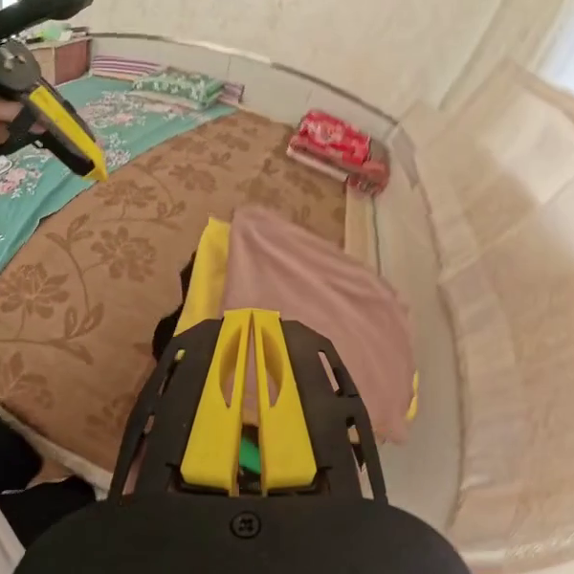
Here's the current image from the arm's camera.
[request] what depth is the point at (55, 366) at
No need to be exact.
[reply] 44 centimeters
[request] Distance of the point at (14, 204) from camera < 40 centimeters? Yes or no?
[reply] No
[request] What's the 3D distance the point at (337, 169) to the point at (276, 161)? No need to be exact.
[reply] 36 centimeters
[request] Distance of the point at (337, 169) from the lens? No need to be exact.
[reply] 150 centimeters
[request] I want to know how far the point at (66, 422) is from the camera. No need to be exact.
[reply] 39 centimeters
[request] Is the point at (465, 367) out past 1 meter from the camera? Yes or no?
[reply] No
